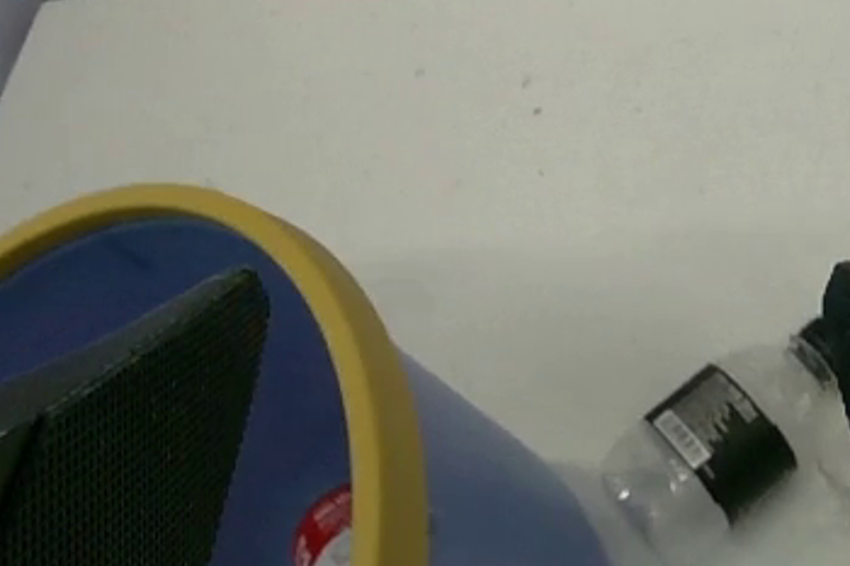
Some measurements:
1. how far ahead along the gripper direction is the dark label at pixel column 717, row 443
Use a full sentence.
Along the tool axis, the dark label at pixel column 717, row 443 sits beyond the tool tip by 90 mm.
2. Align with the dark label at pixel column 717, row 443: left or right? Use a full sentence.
The dark label at pixel column 717, row 443 is positioned to the gripper's right.
